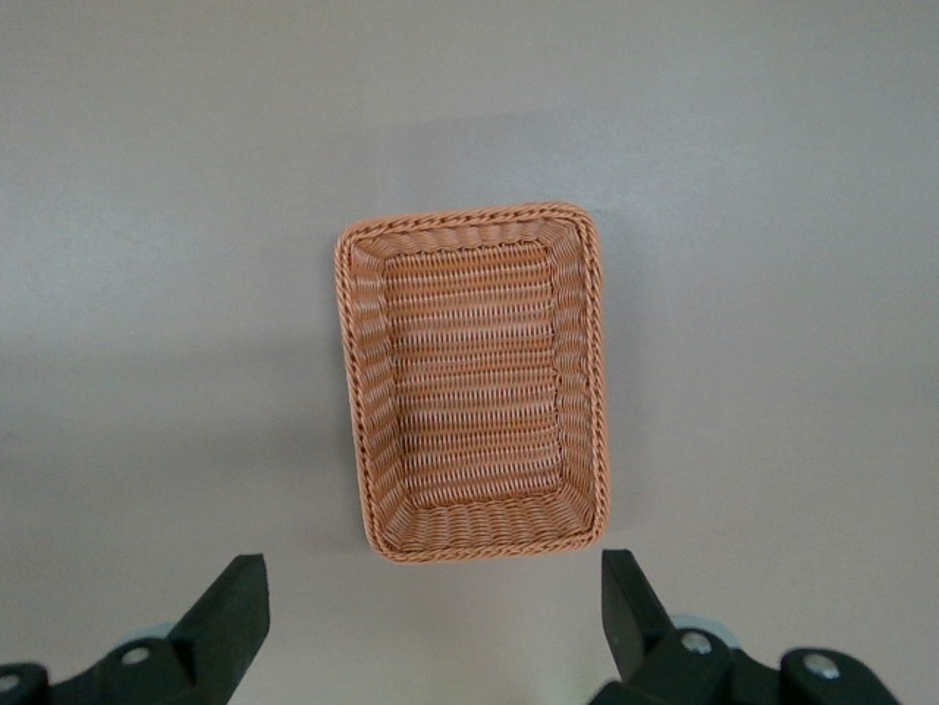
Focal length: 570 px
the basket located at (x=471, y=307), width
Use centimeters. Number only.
24.2
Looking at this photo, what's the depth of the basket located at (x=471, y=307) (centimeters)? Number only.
58.7
